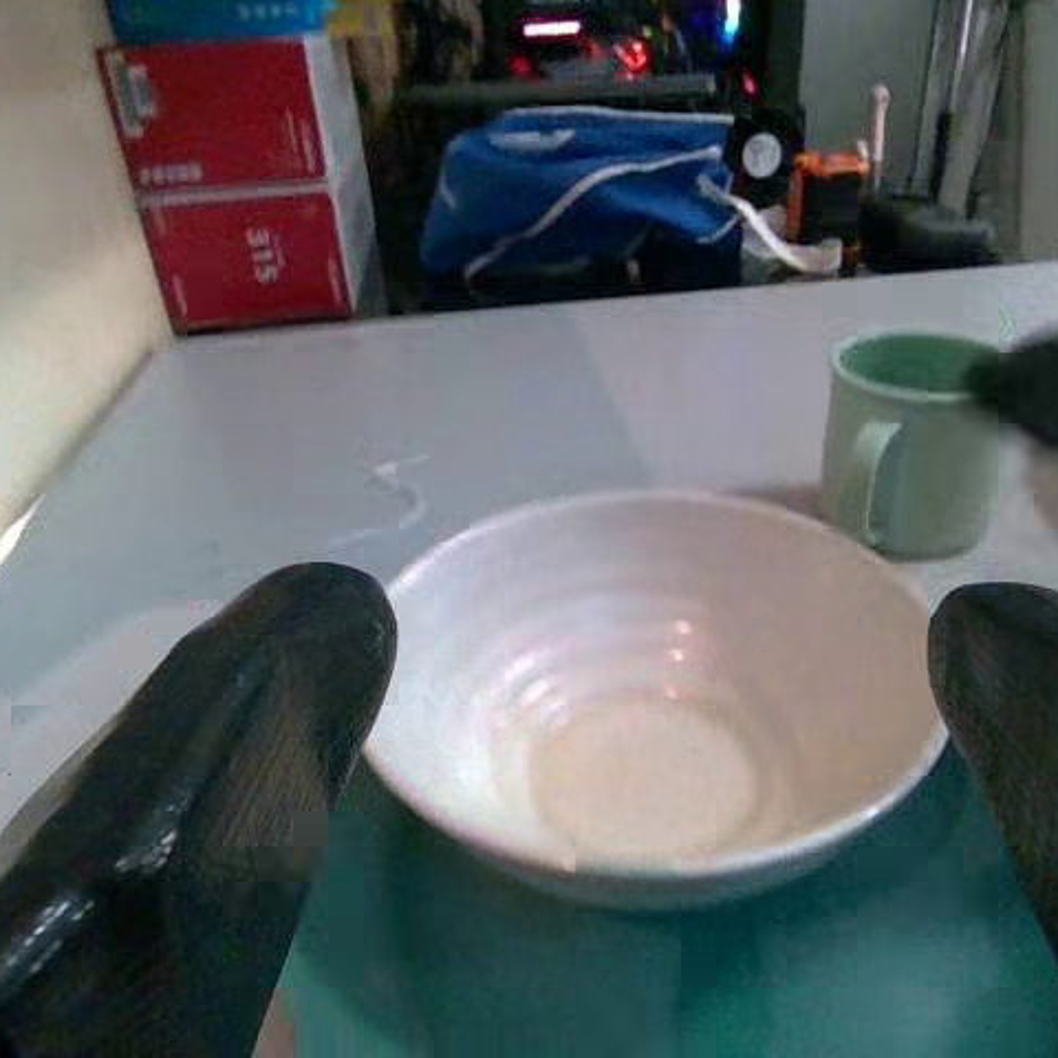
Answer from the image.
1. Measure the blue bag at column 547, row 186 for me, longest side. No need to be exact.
11 inches
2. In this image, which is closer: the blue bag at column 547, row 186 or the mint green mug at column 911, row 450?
the mint green mug
